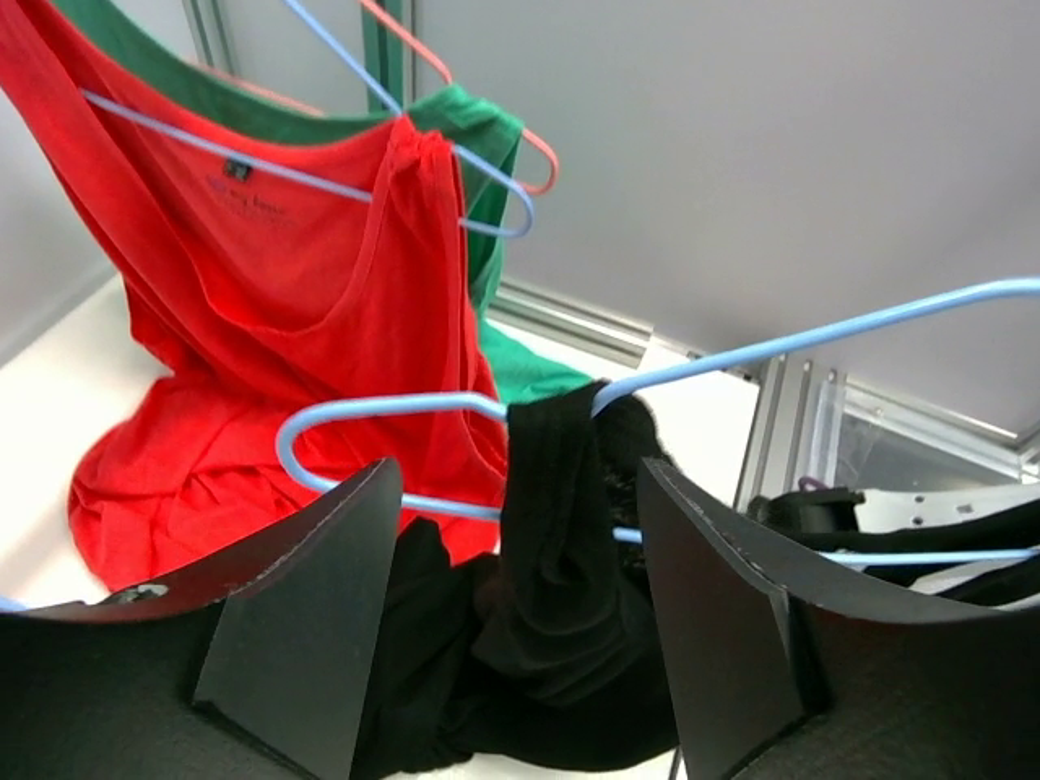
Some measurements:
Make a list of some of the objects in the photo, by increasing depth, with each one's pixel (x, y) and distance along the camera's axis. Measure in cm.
1. green shirt: [475, 124]; 38.1 cm
2. red tank top: [265, 298]; 47.7 cm

